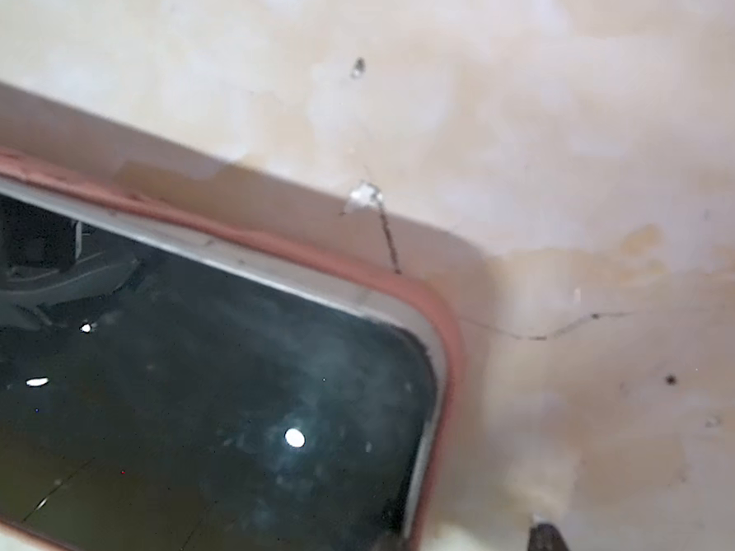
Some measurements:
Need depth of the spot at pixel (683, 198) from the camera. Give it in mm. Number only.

81

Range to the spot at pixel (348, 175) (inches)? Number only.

3.9

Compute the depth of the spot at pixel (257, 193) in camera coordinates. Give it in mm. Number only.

107

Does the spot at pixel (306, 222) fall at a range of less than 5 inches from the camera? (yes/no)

yes

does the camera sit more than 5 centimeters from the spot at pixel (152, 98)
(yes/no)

yes

